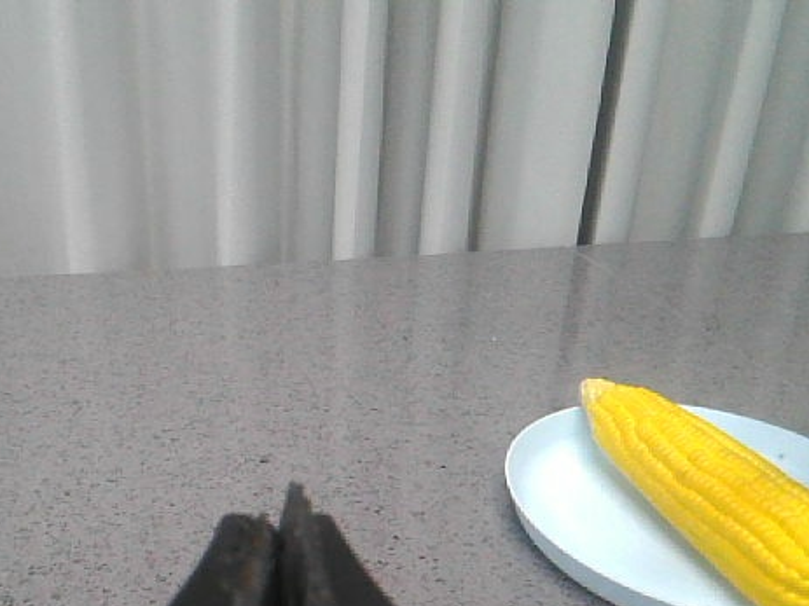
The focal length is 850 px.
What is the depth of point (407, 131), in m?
0.772
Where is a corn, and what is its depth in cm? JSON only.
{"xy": [759, 524], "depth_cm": 35.3}
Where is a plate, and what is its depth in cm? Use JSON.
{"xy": [580, 510], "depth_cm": 42.2}
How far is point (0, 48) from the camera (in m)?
0.679
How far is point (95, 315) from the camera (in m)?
0.661
